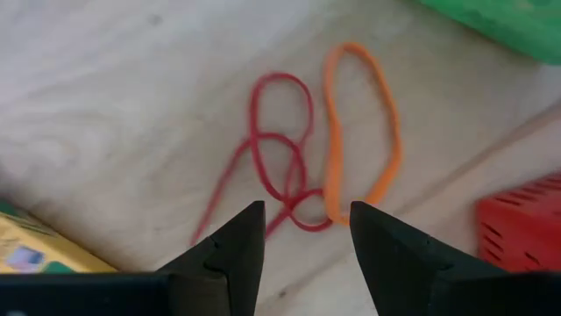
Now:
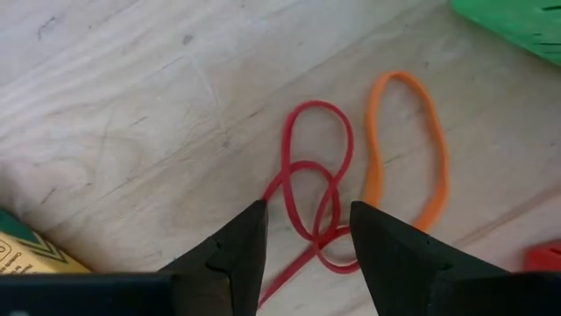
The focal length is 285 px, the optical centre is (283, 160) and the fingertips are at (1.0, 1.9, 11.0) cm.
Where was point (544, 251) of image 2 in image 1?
[494, 201]
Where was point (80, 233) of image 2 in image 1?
[64, 208]
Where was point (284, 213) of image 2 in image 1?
[256, 178]
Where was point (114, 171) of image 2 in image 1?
[94, 148]
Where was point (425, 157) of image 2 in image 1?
[379, 121]
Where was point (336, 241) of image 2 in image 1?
[305, 203]
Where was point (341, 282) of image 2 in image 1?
[312, 240]
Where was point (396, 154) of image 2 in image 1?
[353, 119]
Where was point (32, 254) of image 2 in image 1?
[19, 228]
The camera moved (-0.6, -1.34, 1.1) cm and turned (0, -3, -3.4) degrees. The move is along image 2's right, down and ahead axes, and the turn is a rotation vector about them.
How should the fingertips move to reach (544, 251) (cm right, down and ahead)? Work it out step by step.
In image 1: (494, 201)
Lens distortion: small
Without the rotation = (494, 201) rotated by (0, 3, 3.4) degrees = (515, 216)
Shift in y = 216 - 251 = -35 px
Pixels from centre = 216 - 160 = 56 px
Depth = (focal length * move down - pixels from centre * move ahead) / shift = (285 * (-1.34) - 56 * 1.1) / (-35) = (-381.9 - 61.6) / (-35) = -443.5 / (-35) = 12.7 cm
Right of the camera: about 11.8 cm
Down from the camera: about 4.1 cm
From the fingertips = (right, down, depth) - fingertips = (11.8, 4.1, 12.7) - (1.0, 1.9, 11.0) = (10.8, 2.2, 1.7) cm
Would closing now pinch that exact spot? no
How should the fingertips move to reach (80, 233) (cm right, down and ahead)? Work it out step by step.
In image 1: (64, 208)
Lens distortion: small
Without the rotation = (64, 208) rotated by (0, 3, 3.4) degrees = (85, 194)
Shift in y = 194 - 233 = -39 px
Pixels from centre = 194 - 160 = 34 px
Depth = (focal length * move down - pixels from centre * move ahead) / shift = (285 * (-1.34) - 34 * 1.1) / (-39) = (-381.9 - 37.4) / (-39) = -419.3 / (-39) = 10.8 cm
Right of the camera = (x - centre x) * depth / focal length = (80 - 283) * 10.8 / 285 = -7.7 cm
Down from the camera = (y - centre y) * depth / focal length = (233 - 160) * 10.8 / 285 = 2.8 cm
From the fingertips = (right, down, depth) - fingertips = (-7.7, 2.8, 10.8) - (1.0, 1.9, 11.0) = (-8.7, 0.9, -0.2) cm
Would closing now pinch that exact spot? no
